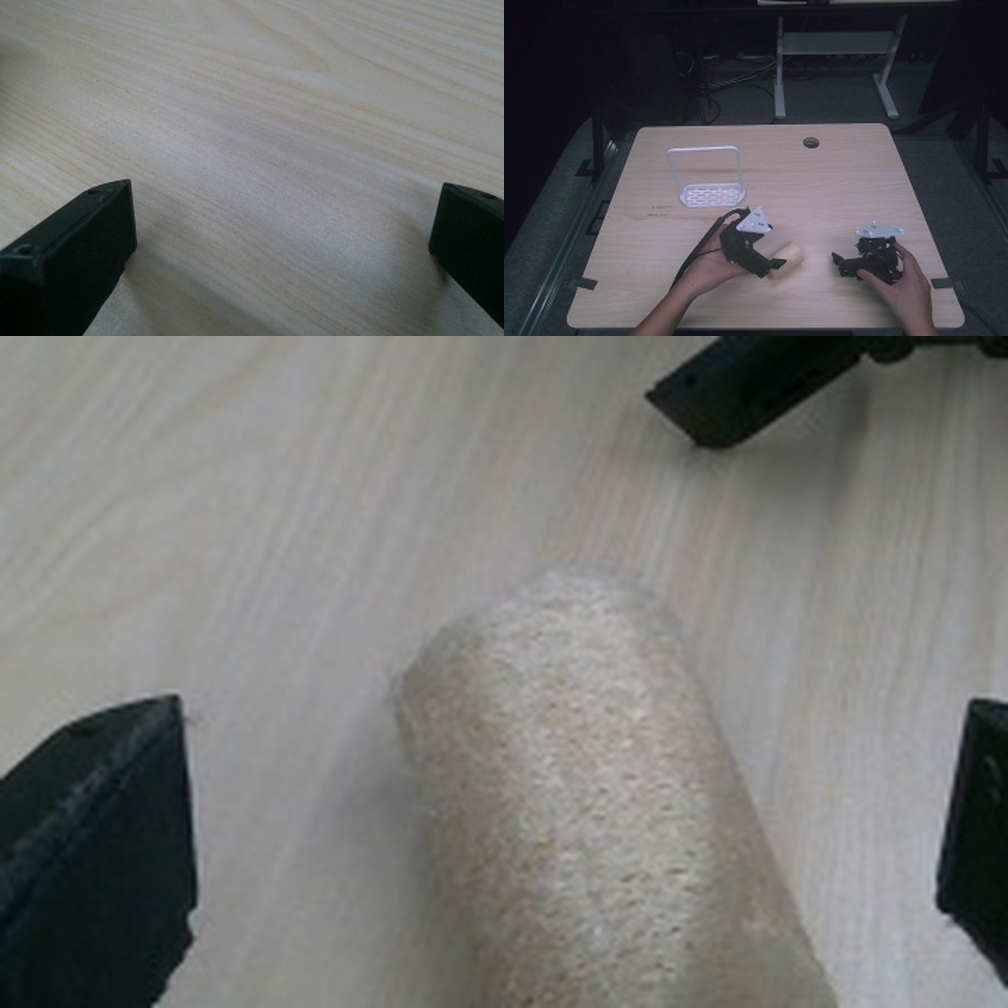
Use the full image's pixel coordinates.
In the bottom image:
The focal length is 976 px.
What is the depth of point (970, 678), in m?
0.20
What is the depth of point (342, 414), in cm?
23.4
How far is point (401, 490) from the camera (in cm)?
22.2
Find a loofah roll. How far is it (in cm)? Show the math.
Position in the image: (621, 875)
Edges: (467, 924), (754, 820)
Size in pixels = sqrt((754 - 467)^2 + (924 - 820)^2) = 305 px
Real size: about 4.3 cm
Distance from the camera = focal length * real size / size in pixels = 976 * 4.3 / 305 = 13.8 cm
